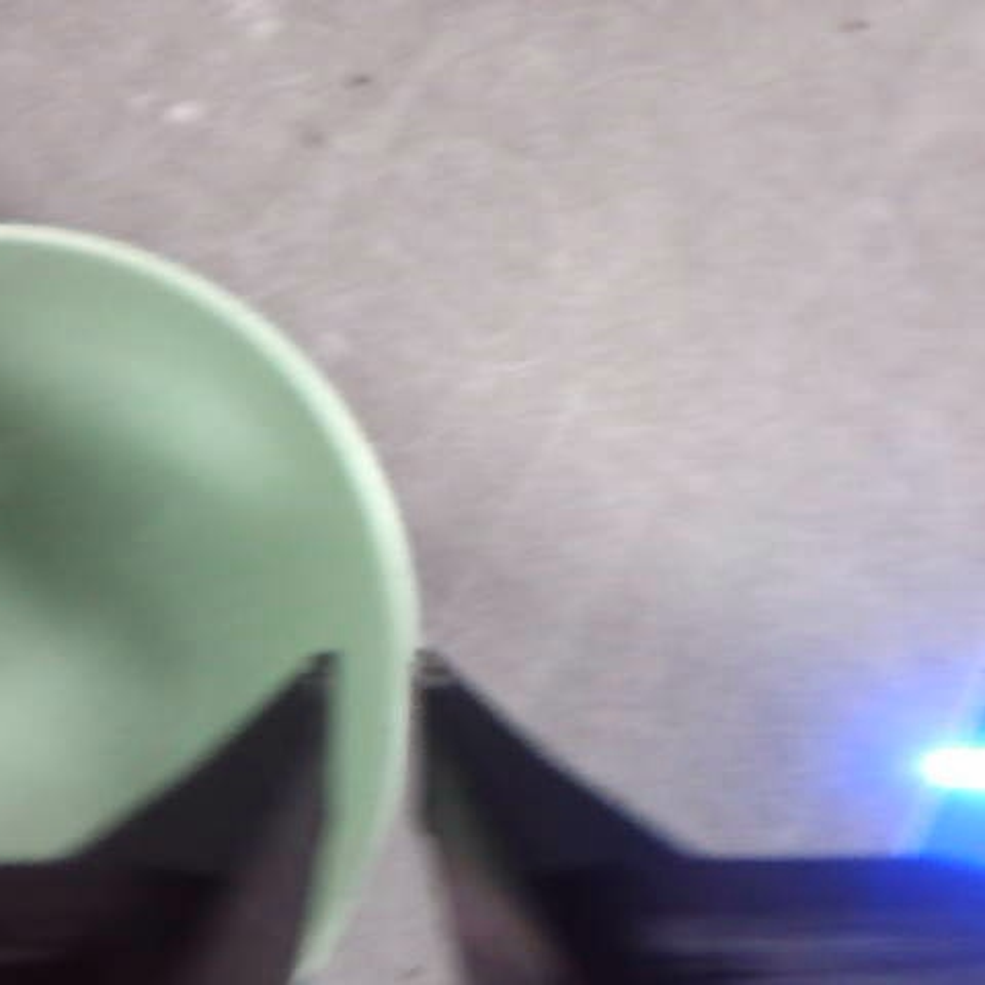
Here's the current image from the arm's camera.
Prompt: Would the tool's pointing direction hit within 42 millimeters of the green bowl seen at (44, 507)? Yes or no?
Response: no

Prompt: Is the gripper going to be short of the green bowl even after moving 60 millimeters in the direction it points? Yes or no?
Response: yes

